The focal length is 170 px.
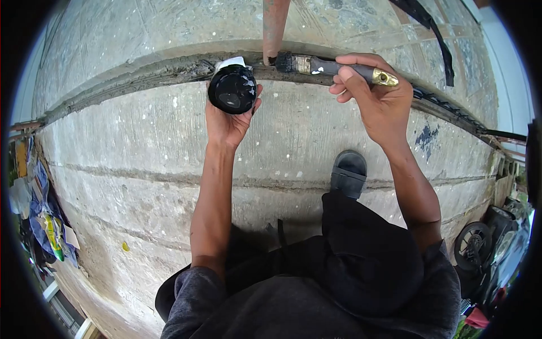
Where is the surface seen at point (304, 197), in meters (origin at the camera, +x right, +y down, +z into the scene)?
(0.099, 0.111, 0.551)

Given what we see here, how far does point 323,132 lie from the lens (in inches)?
19.07

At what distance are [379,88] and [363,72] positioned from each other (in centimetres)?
3.9

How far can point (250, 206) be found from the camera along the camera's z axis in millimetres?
555

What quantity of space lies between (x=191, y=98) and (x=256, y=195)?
359 mm

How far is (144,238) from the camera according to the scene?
1.985 feet

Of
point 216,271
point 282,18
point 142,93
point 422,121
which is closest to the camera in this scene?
point 282,18

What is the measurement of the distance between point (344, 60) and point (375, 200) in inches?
22.53

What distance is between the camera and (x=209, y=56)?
0.460 meters

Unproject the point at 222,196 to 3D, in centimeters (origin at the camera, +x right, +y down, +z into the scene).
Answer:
(-9.5, 6.0, 30.7)

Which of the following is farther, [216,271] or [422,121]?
[422,121]

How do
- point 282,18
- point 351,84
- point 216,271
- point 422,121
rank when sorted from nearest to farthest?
point 351,84 < point 282,18 < point 216,271 < point 422,121

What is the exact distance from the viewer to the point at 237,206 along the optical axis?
55.3cm

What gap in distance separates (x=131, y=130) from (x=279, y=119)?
0.508 metres

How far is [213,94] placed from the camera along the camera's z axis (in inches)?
10.95

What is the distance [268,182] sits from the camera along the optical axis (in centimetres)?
53.3

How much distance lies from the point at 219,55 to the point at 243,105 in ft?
1.052

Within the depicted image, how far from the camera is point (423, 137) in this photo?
0.497 m

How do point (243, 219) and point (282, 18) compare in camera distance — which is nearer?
point (282, 18)

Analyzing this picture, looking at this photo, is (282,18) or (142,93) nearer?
(282,18)

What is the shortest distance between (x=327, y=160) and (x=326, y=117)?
0.129 metres

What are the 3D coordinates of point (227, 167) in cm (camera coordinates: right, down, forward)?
(-8.5, 0.7, 31.1)

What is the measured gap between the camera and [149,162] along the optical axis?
48.9 cm
